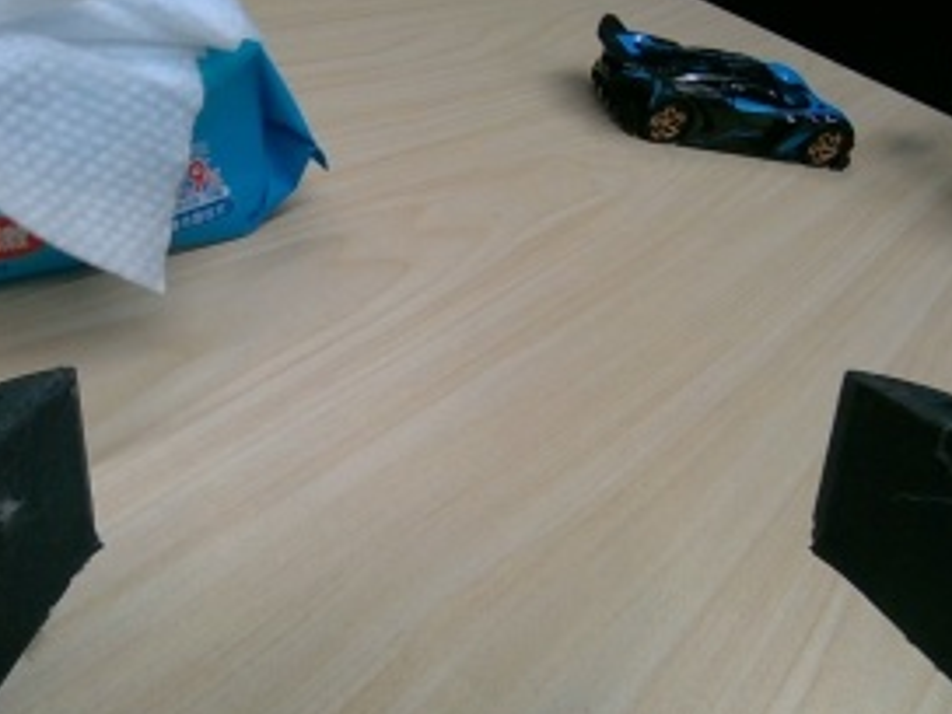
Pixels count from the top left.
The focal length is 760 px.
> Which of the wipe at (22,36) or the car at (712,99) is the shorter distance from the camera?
wipe
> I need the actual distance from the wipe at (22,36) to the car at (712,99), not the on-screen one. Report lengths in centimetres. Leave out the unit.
30.6
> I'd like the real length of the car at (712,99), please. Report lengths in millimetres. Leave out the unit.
136
